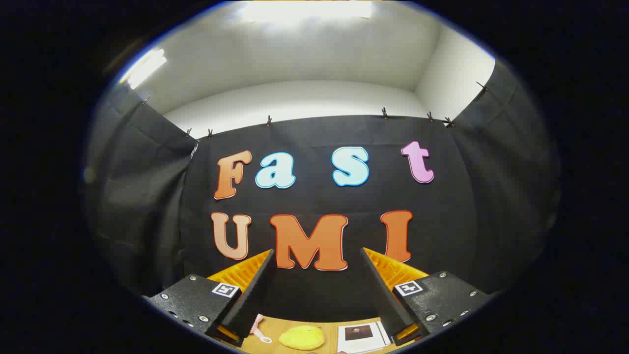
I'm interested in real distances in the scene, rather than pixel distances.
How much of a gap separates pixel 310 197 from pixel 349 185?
217 mm

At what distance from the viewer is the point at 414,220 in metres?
0.705

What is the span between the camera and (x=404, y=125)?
1005 millimetres

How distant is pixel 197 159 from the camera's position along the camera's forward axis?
104.9cm

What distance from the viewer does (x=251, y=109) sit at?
167.1cm

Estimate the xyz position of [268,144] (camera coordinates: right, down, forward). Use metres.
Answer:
(-0.346, -0.307, 1.036)

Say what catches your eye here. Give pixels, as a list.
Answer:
- wooden desk (314, 325)

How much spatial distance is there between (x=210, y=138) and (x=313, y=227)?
1.260 meters

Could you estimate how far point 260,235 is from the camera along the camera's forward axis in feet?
2.455

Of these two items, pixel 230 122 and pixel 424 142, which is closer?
pixel 424 142

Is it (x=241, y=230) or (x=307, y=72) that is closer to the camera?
(x=241, y=230)

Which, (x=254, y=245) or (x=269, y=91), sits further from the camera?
(x=269, y=91)

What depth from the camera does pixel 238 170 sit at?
0.958 m

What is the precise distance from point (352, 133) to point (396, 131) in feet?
1.074

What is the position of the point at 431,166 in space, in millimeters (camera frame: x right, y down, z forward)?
(707, -120, 836)

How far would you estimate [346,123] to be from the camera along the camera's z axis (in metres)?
1.055

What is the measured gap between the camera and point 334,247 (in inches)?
27.08

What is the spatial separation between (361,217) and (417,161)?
0.543 meters
